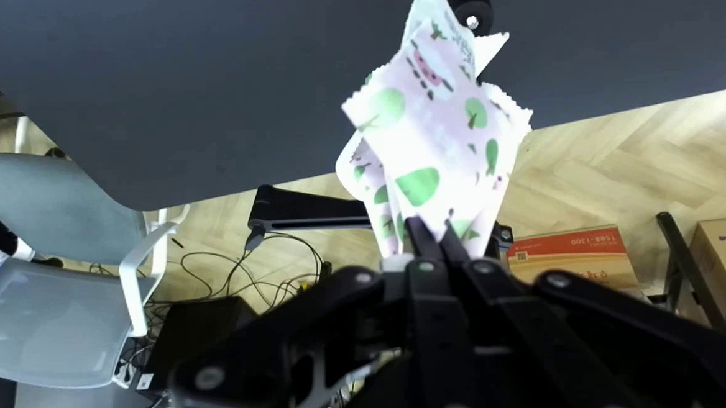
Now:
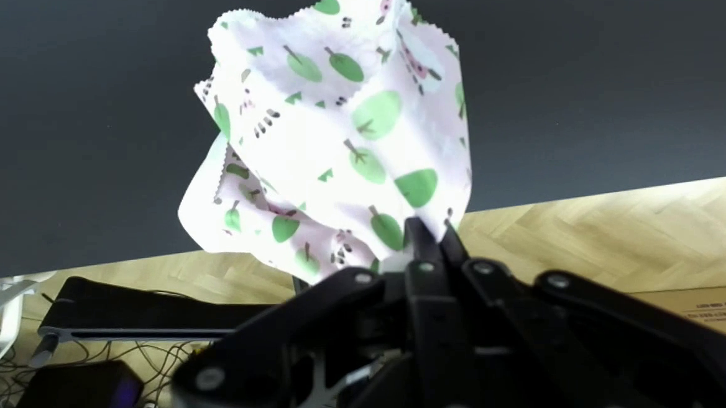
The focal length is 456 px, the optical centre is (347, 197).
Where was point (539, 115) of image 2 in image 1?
[659, 16]
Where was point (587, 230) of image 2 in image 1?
[699, 151]
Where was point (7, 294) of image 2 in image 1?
[156, 234]
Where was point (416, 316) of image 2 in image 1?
on the gripper
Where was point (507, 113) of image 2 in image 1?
[626, 18]
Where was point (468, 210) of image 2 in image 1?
[584, 117]
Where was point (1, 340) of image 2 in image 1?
[154, 272]
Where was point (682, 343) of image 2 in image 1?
on the gripper
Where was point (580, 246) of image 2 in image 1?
[691, 169]
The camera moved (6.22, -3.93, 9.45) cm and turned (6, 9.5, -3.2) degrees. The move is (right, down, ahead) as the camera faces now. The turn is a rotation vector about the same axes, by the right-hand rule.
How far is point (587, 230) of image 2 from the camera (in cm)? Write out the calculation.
Match in image 1: (699, 151)
Lens distortion: small
With the camera's turn undone = (699, 151) rotated by (-6, -9.5, 3.2) degrees = (591, 217)
Parallax in y = 217 - 230 = -13 px
Pixels from centre = 217 - 197 = 20 px
Depth = (focal length * move down - pixels from centre * move ahead) / parallax = (456 * (-3.93) - 20 * 9.45) / (-13) = (-1792.08 - 189) / (-13) = -1981.08 / (-13) = 152.4 cm
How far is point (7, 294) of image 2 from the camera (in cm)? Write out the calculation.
Match in image 1: (156, 234)
Lens distortion: small
With the camera's turn undone = (156, 234) rotated by (-6, -9.5, 3.2) degrees = (53, 274)
Parallax in x = 53 - 7 = 46 px
Pixels from centre = 53 - 347 = -294 px
Depth = (focal length * move right - pixels from centre * move ahead) / parallax = (456 * 6.22 - (-294) * 9.45) / 46 = (2836.32 - (-2778.3)) / 46 = 5614.62 / 46 = 122.1 cm
